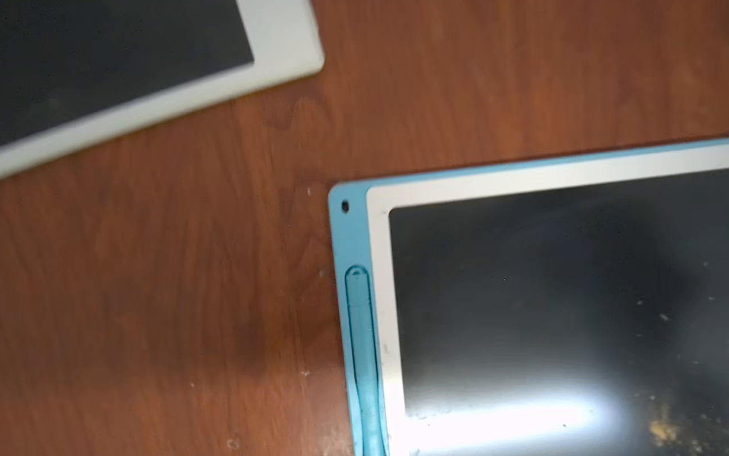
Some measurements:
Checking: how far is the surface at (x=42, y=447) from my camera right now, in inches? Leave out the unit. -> 6.3
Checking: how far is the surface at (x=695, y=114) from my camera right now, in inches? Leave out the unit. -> 6.8
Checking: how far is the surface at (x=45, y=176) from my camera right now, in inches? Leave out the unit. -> 6.6
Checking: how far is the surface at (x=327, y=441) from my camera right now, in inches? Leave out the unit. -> 6.4
